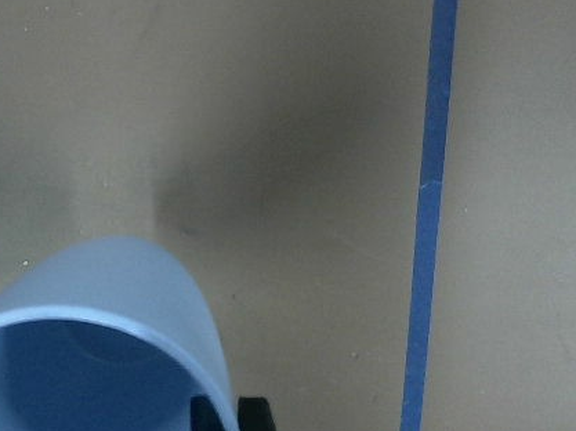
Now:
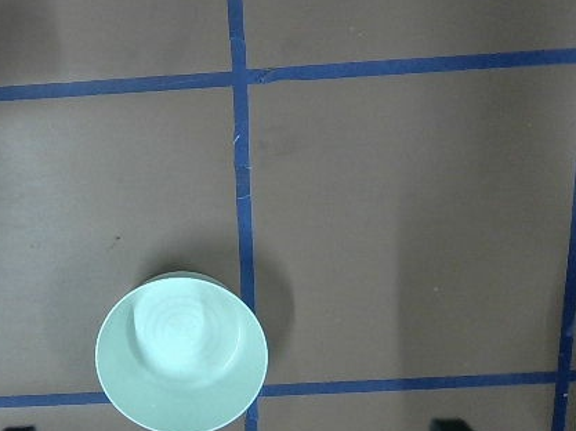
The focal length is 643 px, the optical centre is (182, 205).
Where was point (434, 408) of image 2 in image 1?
out of view
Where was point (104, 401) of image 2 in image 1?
out of view
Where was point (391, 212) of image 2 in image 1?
out of view
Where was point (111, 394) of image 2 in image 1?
out of view
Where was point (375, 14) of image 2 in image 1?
hidden
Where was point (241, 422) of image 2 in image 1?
out of view
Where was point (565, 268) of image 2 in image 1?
out of view
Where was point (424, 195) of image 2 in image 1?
out of view
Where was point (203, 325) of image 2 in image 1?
out of view
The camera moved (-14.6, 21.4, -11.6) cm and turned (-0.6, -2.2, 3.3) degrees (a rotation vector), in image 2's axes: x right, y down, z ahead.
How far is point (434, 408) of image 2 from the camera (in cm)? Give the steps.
In image 1: out of view, so can't triangulate
Estimated depth ≈ 49.7 cm
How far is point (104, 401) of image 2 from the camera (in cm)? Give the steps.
In image 1: out of view, so can't triangulate
Estimated depth ≈ 50.4 cm
